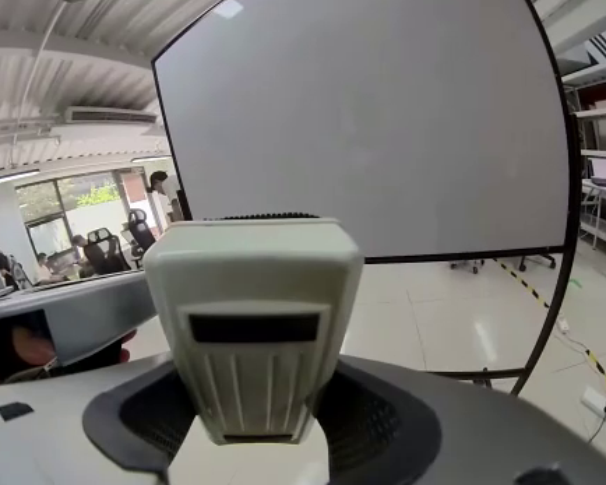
The photo places the spot at pixel (448, 165) at a depth of 437 millimeters.
distance from the cream plastic eraser at (252, 330) to the whiteboard at (366, 118) is roughly 538 millimeters
Between the spot at pixel (324, 49) and the cream plastic eraser at (252, 330), the one more in the foreground is the cream plastic eraser at (252, 330).
The whiteboard at (366, 118) lies at roughly 458 millimeters from the camera.
The distance between the camera and the spot at pixel (340, 171) comes out to 529 millimeters.
The distance of the spot at pixel (448, 165) from the spot at pixel (249, 71) is about 568 millimeters.
The spot at pixel (249, 71) lies at roughly 485 millimeters from the camera.
